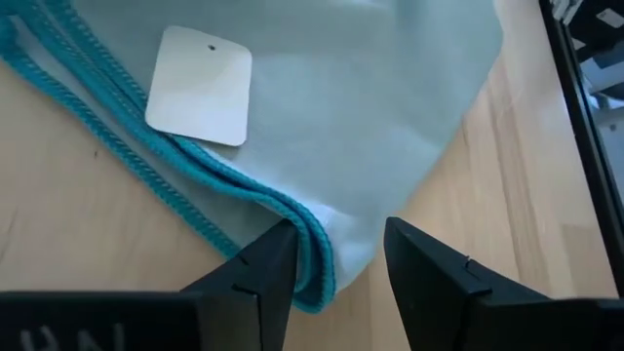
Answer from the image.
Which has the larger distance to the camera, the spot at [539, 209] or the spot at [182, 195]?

The spot at [539, 209]

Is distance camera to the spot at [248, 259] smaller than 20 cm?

Yes

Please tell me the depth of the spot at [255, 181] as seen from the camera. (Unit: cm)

12.2 cm

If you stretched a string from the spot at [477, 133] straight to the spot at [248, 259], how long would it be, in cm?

17.4 cm

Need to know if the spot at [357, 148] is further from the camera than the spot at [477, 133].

No

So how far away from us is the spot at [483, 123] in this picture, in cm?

19.8 cm

